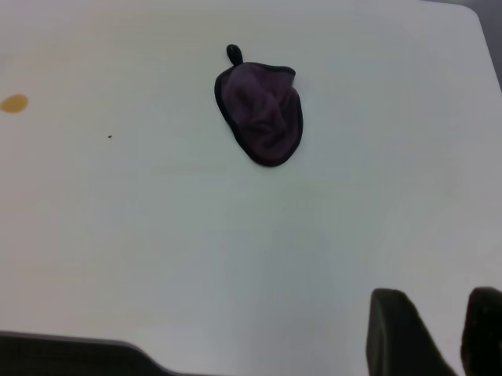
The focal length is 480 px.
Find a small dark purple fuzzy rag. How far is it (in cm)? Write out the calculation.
Location: (256, 97)
Edge pixels: (215, 91), (302, 127)
Apparent span = sqrt((302 - 215)**2 + (127 - 91)**2) = 94 px
Real span ~ 12.5 cm
Depth = focal length * real span / apparent span = 480 * 12.5 / 94 = 63.8 cm
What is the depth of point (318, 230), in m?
0.54
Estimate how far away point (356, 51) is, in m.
0.70
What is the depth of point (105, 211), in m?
0.53
